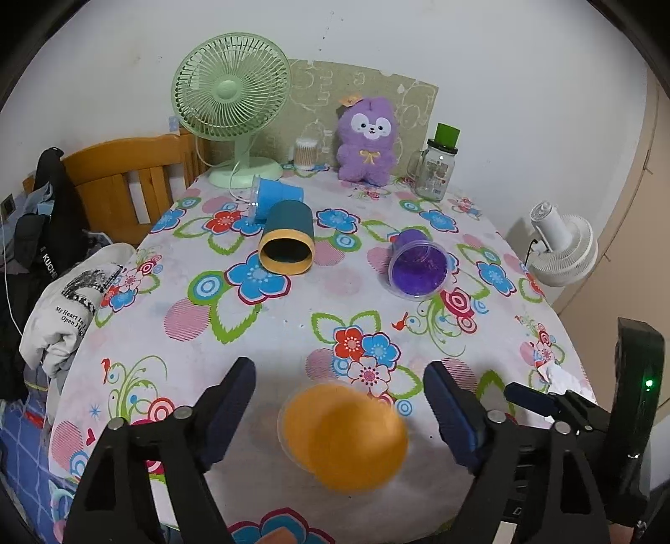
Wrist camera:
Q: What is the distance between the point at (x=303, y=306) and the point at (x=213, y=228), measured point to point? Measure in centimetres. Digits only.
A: 21.4
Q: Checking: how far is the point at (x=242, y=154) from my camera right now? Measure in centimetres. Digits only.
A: 47.9
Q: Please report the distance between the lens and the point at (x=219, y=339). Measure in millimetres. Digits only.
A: 237
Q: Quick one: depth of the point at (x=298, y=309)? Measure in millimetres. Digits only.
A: 279
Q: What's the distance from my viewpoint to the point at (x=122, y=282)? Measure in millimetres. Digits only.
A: 262
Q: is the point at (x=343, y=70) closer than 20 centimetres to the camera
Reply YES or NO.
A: NO
